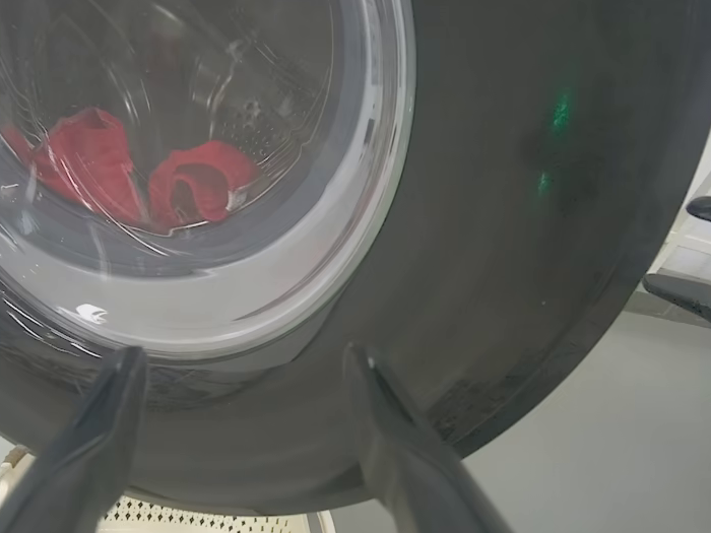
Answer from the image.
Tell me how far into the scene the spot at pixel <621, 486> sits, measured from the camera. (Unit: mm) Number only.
950
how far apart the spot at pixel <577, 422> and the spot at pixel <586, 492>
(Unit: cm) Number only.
19.3
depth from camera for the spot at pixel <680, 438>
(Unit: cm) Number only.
119.3
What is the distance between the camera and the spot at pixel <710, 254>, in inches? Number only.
67.6
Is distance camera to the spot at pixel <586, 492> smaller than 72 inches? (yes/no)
yes
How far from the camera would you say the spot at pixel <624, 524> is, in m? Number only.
0.865
